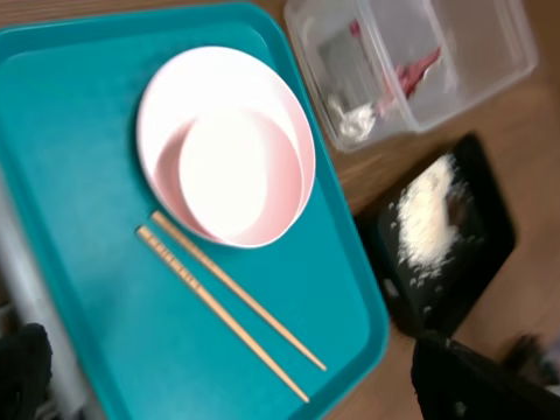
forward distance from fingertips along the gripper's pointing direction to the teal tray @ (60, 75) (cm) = 24.2
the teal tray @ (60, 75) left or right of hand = left
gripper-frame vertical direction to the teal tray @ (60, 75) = up
